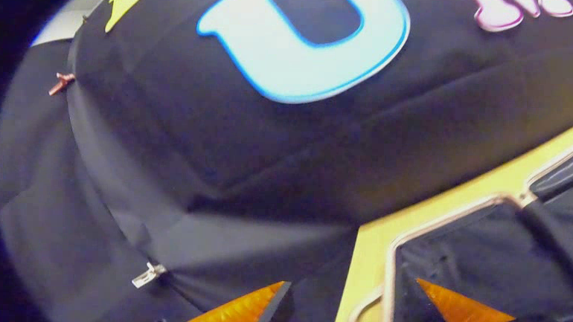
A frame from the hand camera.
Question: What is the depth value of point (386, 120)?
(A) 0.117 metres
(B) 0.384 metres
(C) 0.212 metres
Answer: B

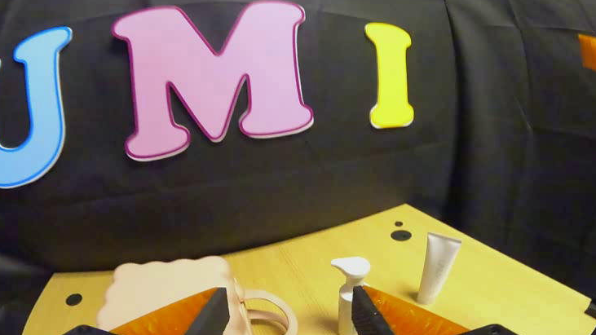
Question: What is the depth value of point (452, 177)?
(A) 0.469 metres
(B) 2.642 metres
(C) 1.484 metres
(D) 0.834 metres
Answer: D

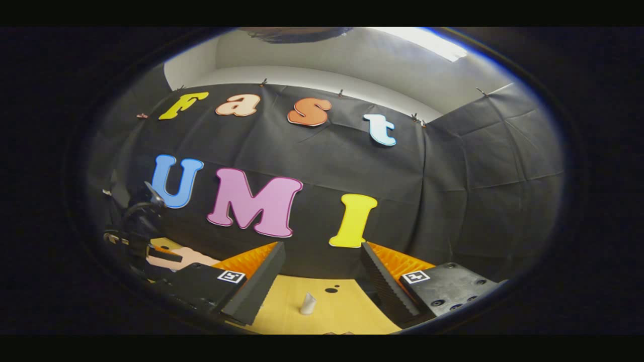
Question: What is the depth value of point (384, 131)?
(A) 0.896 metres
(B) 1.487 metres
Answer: A

